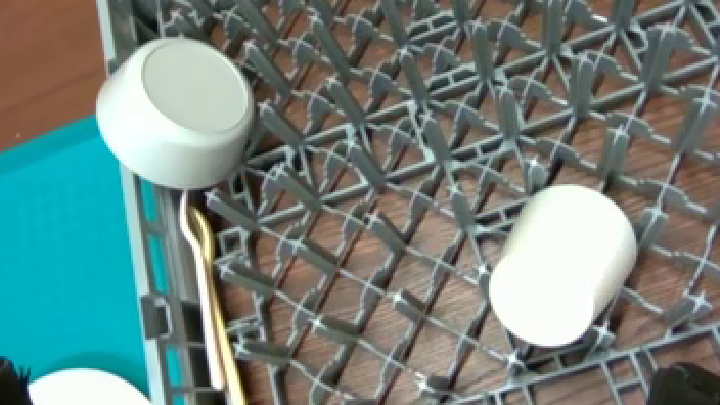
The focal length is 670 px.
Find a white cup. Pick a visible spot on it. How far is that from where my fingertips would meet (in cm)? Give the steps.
Where the fingertips would meet: pixel (334, 396), depth ≈ 9.5 cm
White cup: pixel (567, 260), depth ≈ 35.2 cm
Forward = object depth − fingertip depth = 35.2 − 9.5 = 25.7 cm
Right of the fingertips ≈ 12.3 cm
Down from the fingertips ≈ 2.3 cm
Straight-line distance = √(forward² + right² + down²) = √(25.7² + 12.3² + 2.3²) = 28.6 cm
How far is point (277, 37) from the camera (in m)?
0.577
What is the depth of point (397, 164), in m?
0.518
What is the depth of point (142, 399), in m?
0.498
